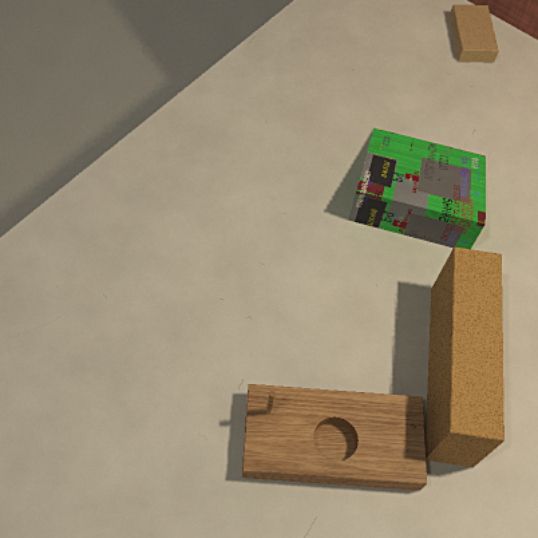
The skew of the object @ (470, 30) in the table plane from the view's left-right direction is 88 deg.
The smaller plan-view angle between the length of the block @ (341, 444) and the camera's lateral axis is 3 deg.
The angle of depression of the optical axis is 59 deg.
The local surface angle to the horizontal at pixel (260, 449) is 0 deg.
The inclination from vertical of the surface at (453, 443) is 0 deg.
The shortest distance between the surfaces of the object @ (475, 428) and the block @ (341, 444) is 0.5 cm.
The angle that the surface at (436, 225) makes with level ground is 90 deg.
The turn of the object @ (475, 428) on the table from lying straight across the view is 82 deg.
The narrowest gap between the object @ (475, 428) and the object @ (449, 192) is 4.7 cm.
